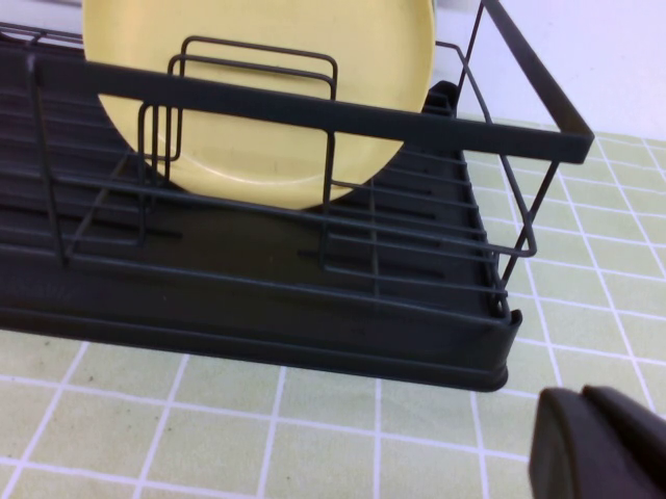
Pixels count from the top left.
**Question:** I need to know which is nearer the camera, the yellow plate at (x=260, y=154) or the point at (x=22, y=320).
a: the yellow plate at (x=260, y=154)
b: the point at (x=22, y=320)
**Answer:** b

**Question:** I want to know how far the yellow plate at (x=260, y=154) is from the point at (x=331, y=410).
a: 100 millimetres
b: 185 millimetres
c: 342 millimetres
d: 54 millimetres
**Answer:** b

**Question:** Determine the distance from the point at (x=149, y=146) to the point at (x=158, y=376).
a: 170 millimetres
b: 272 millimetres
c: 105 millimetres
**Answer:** a

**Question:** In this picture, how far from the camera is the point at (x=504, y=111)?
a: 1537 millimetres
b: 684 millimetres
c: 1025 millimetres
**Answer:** b

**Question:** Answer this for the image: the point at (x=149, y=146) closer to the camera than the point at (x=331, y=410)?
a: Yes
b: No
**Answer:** b

